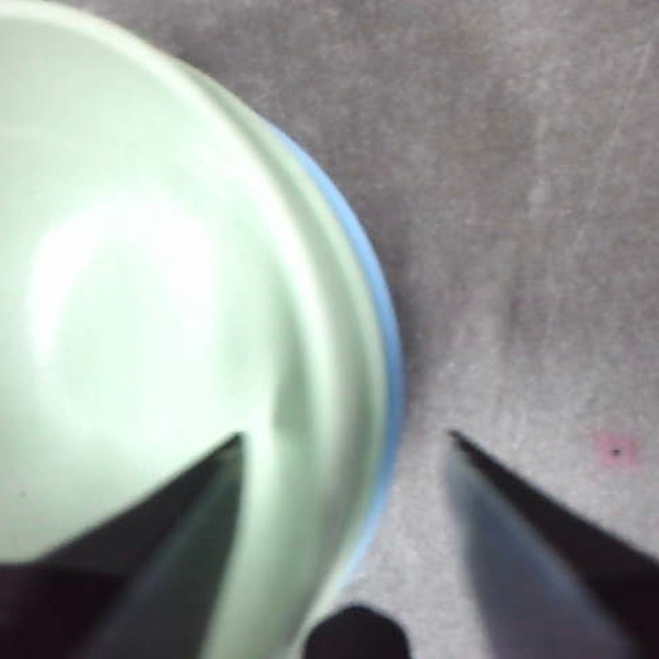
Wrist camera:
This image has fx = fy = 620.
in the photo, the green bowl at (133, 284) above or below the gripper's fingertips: above
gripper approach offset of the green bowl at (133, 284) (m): 0.057
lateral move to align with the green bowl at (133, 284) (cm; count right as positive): -6.2
